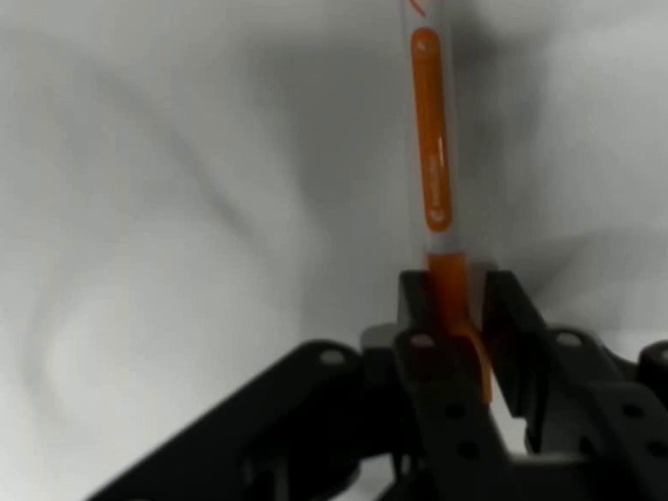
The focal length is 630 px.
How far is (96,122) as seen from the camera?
0.588 feet

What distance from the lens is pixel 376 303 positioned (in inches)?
7.22

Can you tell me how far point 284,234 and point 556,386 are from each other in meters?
0.092

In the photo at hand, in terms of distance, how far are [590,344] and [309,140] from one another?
0.290 ft

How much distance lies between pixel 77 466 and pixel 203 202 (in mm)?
108

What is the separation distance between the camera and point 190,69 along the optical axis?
0.171m

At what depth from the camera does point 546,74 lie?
0.157 meters

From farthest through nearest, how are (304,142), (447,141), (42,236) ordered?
1. (42,236)
2. (304,142)
3. (447,141)

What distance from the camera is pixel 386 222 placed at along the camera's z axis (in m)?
0.176

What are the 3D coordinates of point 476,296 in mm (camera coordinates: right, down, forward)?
(40, 13, 176)

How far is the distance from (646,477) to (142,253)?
0.487 feet

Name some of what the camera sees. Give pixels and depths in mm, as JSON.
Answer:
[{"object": "orange marker", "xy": [432, 131], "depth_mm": 150}]

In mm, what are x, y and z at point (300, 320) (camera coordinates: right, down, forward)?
(-10, 21, 189)

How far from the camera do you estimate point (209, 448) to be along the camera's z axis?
0.096 m

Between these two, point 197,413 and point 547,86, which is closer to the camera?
point 547,86

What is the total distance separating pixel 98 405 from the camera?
20.9cm

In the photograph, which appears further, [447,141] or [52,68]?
[52,68]

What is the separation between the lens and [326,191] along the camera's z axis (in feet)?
0.576
